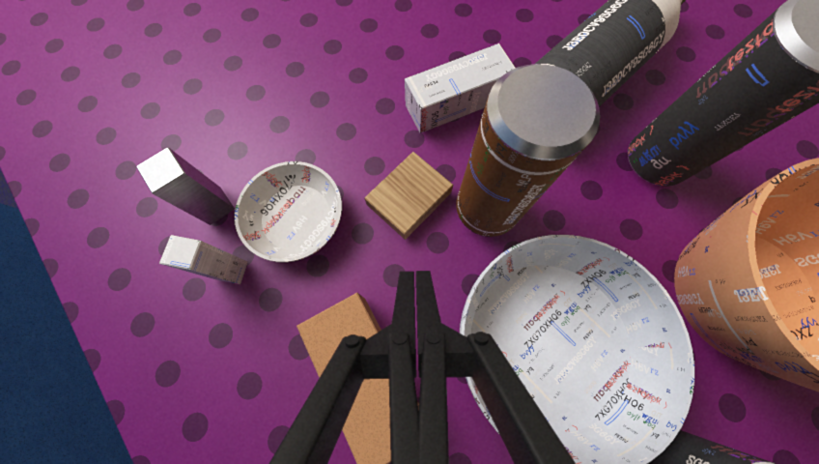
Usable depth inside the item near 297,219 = 18mm
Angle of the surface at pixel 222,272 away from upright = 0 degrees
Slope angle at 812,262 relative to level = 74 degrees
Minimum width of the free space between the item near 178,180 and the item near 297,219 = 14mm
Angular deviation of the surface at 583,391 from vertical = 90 degrees
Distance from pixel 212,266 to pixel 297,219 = 72mm
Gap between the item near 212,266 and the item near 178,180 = 31mm
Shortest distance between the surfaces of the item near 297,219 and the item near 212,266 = 11mm
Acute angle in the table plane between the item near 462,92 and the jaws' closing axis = 23 degrees
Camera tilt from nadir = 17 degrees
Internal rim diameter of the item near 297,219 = 78mm
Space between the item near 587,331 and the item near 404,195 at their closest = 65mm
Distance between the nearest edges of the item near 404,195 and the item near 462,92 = 28mm
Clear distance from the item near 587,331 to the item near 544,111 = 18mm
